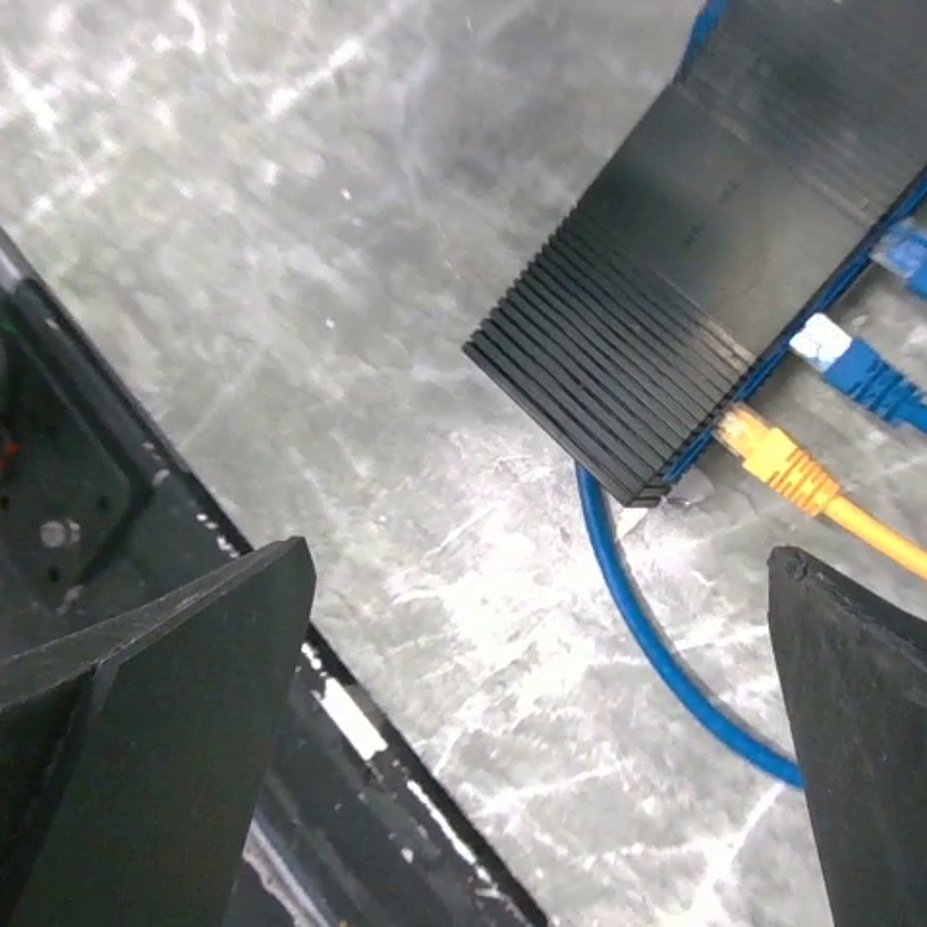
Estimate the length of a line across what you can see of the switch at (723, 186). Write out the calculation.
Real span ≈ 6.6 cm
Endpoints: (644, 116), (838, 287)
Span in the image = √((838 - 644)² + (287 - 116)²) = 259 px
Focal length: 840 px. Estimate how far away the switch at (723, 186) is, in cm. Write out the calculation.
Distance = focal length · real span / span in the image = 840 · 6.6 / 259 = 21.4 cm
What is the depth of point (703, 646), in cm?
24.0
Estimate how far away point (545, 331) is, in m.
0.22
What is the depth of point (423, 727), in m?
0.28
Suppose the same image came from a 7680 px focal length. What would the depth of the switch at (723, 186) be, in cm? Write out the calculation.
Distance = focal length · real span / span in the image = 7680 · 6.6 / 259 = 195.7 cm
